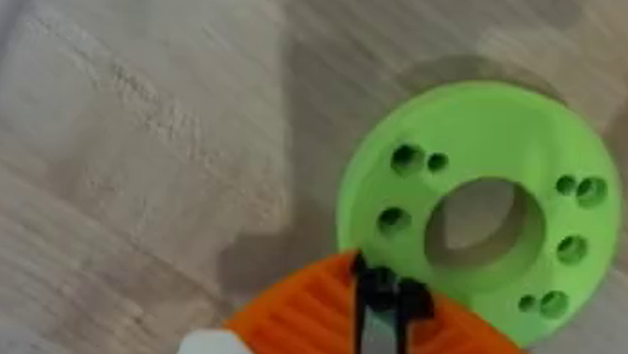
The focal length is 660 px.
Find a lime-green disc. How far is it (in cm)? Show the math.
Position in the image: (480, 131)
Edge pixels: (372, 133), (610, 262)
Apparent size = √((610 − 372)² + (262 − 133)²) = 271 px
Physical size ≈ 8.4 cm
Depth = focal length × physical size ÷ apparent size = 660 × 8.4 ÷ 271 = 20.5 cm
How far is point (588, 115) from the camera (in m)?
0.21
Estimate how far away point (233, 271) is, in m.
0.22
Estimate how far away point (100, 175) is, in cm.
20.0
